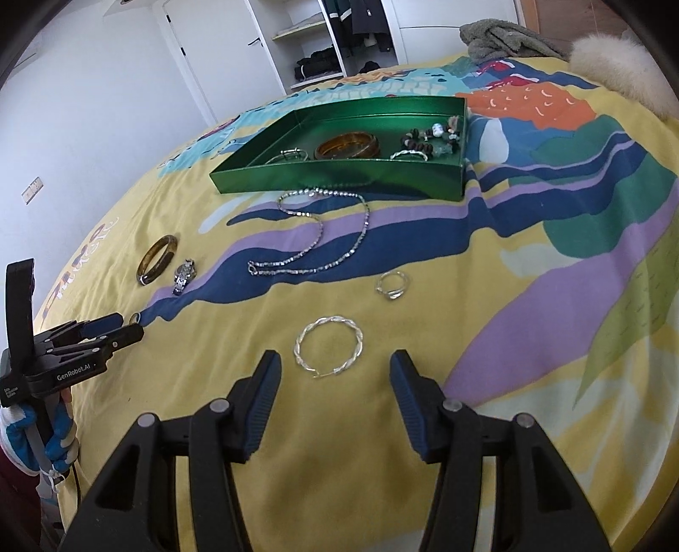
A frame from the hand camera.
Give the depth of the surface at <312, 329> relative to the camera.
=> 152 millimeters
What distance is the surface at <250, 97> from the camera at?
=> 1766 millimeters
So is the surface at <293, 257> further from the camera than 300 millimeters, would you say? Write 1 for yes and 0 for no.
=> 0
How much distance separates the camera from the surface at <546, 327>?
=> 100 millimeters
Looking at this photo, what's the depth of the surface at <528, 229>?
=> 136 millimeters
